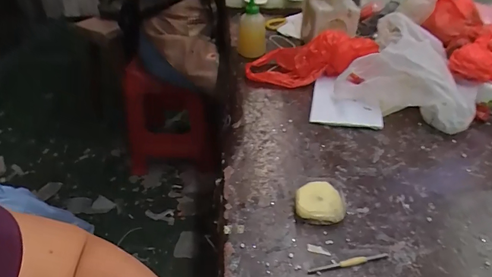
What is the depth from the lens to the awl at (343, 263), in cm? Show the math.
Opposite edges: (307, 273), (387, 253)
True size parallel to the image plane ~ 9.6 cm
Size in pixels = sqrt((387 - 307)**2 + (273 - 253)**2) = 82 px
Focal length ~ 350 px
Distance from the camera = focal length * true size / size in pixels = 350 * 9.6 / 82 = 41.0 cm
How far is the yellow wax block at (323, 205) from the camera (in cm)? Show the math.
Opposite edges: (294, 202), (345, 202)
True size parallel to the image plane ~ 6.8 cm
Size in pixels = 345 - 294 = 51 px
Distance from the camera = focal length * true size / size in pixels = 350 * 6.8 / 51 = 46.7 cm
